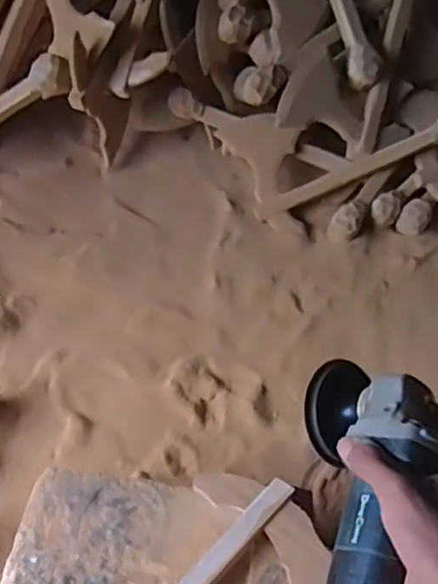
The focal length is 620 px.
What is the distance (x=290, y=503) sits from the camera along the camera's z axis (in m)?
0.635

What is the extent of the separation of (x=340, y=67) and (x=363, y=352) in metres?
0.492

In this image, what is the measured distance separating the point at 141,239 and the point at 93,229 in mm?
93

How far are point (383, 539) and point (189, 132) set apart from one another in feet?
3.202

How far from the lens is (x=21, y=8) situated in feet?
3.556

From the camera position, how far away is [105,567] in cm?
63.1

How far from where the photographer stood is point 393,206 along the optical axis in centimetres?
108.9

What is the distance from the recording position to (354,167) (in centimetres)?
110.0

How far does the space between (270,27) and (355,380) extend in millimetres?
784

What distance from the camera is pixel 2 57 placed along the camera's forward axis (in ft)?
3.674

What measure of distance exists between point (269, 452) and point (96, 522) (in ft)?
0.999

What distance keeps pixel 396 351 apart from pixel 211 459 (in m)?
0.335

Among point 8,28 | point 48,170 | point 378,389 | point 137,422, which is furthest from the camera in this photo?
point 48,170

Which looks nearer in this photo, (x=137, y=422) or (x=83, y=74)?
(x=137, y=422)

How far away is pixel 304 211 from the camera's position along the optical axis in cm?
111.9

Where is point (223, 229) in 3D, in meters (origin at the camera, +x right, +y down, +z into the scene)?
(0.008, -0.103, 1.119)

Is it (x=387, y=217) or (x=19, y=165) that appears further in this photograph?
(x=19, y=165)

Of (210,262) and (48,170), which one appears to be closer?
(210,262)

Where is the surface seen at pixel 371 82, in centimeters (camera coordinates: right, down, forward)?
(24.9, -33.2, 107.5)

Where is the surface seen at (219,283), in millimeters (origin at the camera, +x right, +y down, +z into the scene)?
(0, -11, 1044)

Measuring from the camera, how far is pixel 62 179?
1.202 meters

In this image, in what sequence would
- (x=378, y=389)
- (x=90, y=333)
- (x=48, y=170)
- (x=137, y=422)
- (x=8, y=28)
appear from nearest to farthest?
1. (x=378, y=389)
2. (x=137, y=422)
3. (x=90, y=333)
4. (x=8, y=28)
5. (x=48, y=170)

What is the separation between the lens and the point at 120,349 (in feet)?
3.201
